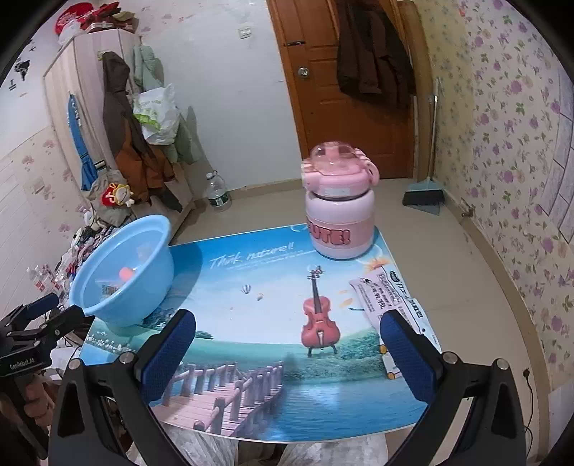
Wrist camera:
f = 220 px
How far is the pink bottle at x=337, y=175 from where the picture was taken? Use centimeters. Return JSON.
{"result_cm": 25.3}
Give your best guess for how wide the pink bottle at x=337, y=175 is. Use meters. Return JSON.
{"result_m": 0.094}
